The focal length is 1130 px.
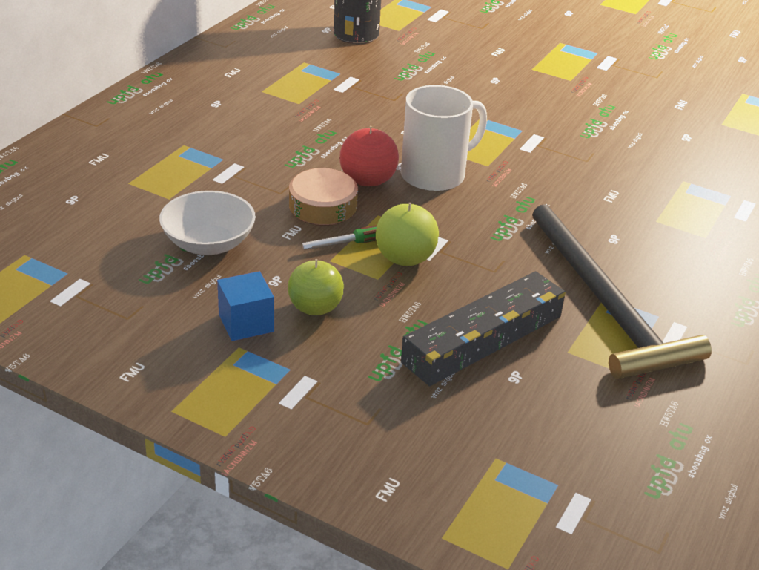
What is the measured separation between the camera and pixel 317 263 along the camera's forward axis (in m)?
1.231

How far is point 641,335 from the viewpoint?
3.990 ft

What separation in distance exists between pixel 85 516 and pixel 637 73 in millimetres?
1195

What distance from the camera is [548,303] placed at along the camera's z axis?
1.235m

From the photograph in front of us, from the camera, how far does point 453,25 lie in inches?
73.51

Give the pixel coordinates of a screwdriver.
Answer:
(356, 236)

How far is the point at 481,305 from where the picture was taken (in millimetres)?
1219

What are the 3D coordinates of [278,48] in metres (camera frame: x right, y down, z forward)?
(-0.158, -0.368, 1.766)

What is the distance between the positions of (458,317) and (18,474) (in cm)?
89.8

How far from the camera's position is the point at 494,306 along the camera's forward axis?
121.8 cm

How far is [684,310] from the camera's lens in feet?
4.236

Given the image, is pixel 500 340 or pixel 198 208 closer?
pixel 500 340

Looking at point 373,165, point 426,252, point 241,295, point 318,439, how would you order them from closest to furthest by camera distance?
point 318,439, point 241,295, point 426,252, point 373,165

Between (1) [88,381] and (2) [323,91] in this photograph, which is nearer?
(1) [88,381]

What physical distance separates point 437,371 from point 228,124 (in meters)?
0.581

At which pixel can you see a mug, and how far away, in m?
(438, 136), 1.416 m

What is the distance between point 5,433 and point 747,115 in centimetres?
120.3

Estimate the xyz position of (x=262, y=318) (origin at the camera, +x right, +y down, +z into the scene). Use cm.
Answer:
(-12.5, 3.5, 120.5)

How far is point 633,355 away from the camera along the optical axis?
46.57 inches
